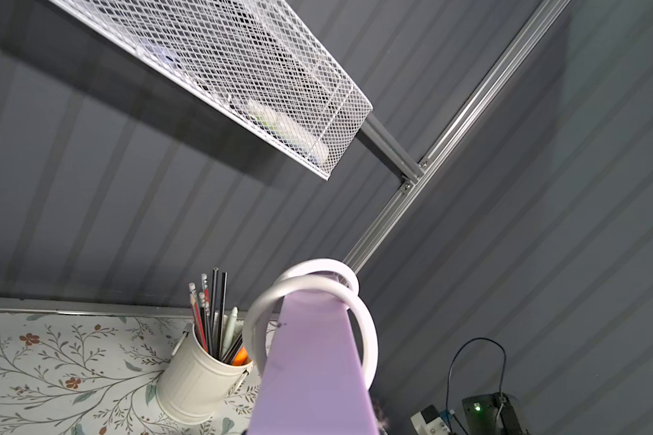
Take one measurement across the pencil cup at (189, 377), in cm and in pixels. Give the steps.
True span ≈ 8.5 cm
Edges: (168, 365), (224, 398)
Span in the image = √((224 − 168)² + (398 − 365)²) = 65 px
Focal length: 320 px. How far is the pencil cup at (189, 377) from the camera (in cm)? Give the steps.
Distance from the camera = focal length × true span / span in the image = 320 × 8.5 / 65 = 41.8 cm
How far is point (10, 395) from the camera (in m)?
0.34
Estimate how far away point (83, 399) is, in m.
0.38
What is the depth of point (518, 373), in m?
0.61
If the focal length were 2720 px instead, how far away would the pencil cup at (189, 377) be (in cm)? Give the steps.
Distance from the camera = focal length × true span / span in the image = 2720 × 8.5 / 65 = 355.7 cm
